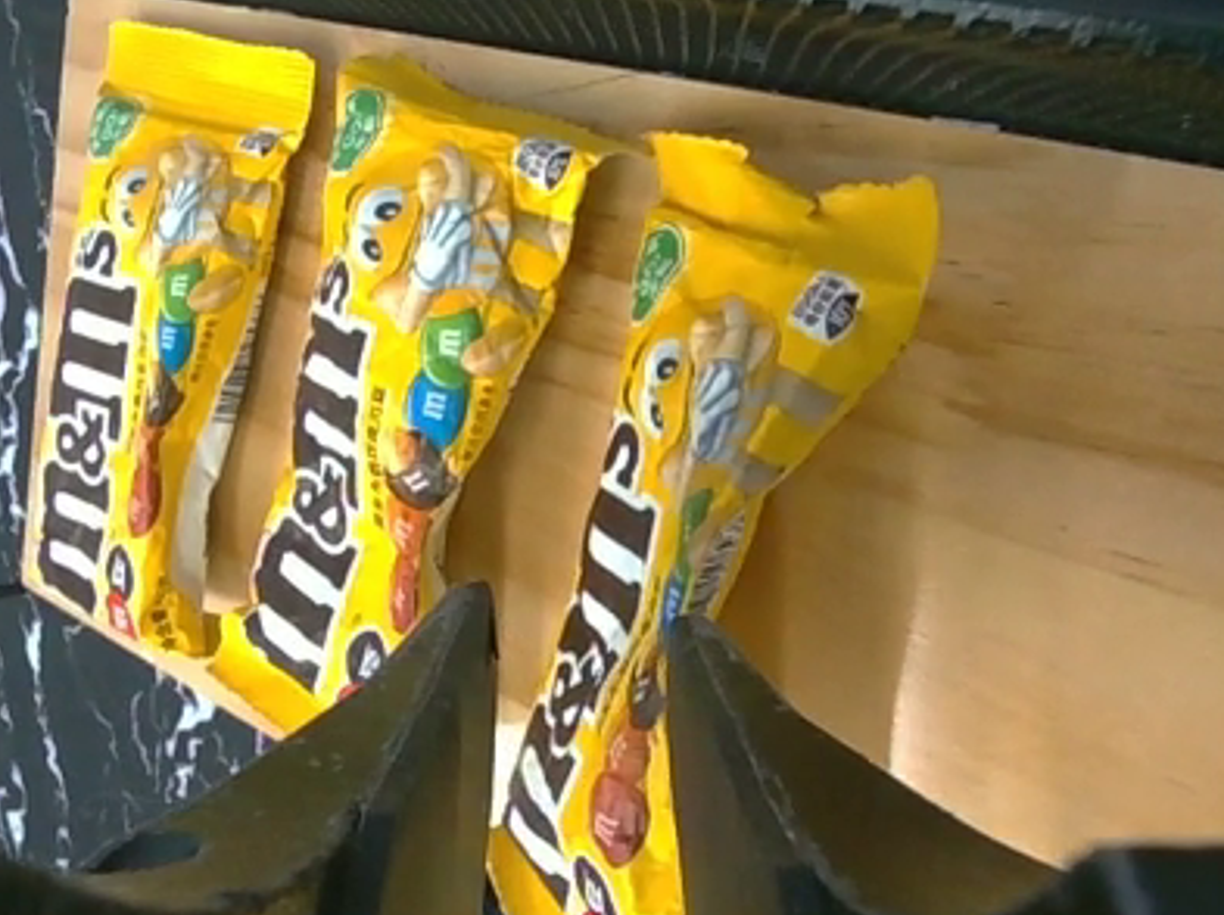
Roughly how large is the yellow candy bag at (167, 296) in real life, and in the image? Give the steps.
Physical size ≈ 12.2 cm
Opposite edges: (109, 625), (214, 40)
Size in the image = √((214 − 109)² + (625 − 40)²) = 594 px
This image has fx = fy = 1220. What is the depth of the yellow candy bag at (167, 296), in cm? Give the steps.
Distance = focal length × physical size ÷ size in the image = 1220 × 12.2 ÷ 594 = 25.1 cm
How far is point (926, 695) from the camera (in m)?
0.184
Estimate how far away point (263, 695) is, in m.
0.237
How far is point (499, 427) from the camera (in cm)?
21.7
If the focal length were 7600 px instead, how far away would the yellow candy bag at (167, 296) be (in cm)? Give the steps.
Distance = focal length × physical size ÷ size in the image = 7600 × 12.2 ÷ 594 = 156.1 cm
